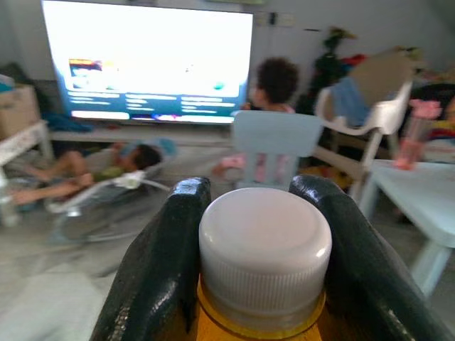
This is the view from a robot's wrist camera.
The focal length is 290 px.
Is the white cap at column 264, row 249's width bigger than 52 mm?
No

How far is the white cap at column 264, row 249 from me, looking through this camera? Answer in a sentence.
The camera is 59 mm from the white cap at column 264, row 249.

